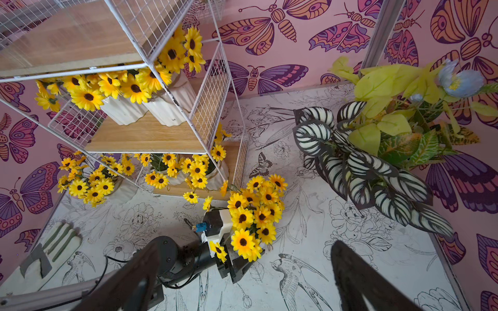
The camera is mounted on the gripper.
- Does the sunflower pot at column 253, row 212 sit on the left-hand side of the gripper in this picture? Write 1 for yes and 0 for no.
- 0
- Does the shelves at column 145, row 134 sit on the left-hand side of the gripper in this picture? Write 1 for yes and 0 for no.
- 1
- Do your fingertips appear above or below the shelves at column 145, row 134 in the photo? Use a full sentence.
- In the photo, the fingertips are below the shelves at column 145, row 134.
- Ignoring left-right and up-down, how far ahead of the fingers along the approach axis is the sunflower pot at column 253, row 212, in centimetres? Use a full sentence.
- Measured along the approach axis, the fingertips are short of the sunflower pot at column 253, row 212 by 17.9 centimetres.
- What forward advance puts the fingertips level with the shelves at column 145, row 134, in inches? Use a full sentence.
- Along where the gripper points, the separation between its tips and the shelves at column 145, row 134 is 10.4 inches.
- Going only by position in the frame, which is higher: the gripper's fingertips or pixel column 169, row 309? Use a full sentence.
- In the frame, the gripper's fingertips appear higher than pixel column 169, row 309.
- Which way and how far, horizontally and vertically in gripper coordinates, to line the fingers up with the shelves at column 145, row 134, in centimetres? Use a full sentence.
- The in-plane displacement from the gripper axis to the shelves at column 145, row 134 amounts to 20.1 centimetres left and 3.8 centimetres down.
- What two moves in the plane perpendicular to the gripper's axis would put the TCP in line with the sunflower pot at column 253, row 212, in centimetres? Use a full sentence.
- The in-plane displacement from the gripper axis to the sunflower pot at column 253, row 212 amounts to 1.4 centimetres right and 14.8 centimetres down.
